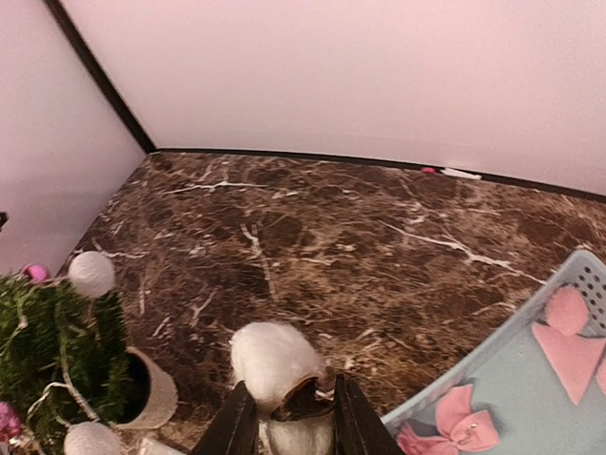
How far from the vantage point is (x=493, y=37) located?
0.314 meters

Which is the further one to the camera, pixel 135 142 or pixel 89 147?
pixel 135 142

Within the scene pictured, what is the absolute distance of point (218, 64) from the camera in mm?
544

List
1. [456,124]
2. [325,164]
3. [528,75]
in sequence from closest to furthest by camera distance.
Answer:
1. [528,75]
2. [456,124]
3. [325,164]

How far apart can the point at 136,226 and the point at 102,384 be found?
18.35 inches

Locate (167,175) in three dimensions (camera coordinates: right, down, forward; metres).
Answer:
(-0.323, -0.126, 0.729)

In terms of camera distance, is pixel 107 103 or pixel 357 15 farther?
pixel 107 103

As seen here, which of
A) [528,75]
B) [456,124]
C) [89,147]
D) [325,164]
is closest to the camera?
[528,75]

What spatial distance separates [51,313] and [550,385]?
0.504 metres

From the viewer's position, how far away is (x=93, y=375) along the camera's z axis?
229mm

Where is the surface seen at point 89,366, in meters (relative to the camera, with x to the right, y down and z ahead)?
(-0.188, 0.124, 0.228)

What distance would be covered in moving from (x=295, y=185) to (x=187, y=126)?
0.361 meters

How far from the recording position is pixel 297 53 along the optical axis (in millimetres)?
465

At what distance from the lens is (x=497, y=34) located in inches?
12.13

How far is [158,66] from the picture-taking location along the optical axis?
60.0 centimetres

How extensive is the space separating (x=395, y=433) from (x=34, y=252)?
834 millimetres

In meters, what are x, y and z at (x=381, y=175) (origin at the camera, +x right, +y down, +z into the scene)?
(0.129, -0.085, 0.524)

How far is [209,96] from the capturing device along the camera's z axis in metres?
0.626

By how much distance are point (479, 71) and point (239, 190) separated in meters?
0.457

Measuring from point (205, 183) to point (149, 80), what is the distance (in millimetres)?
295

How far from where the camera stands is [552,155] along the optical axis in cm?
39.3

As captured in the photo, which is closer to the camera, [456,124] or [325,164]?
[456,124]

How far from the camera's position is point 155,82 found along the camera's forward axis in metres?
0.649
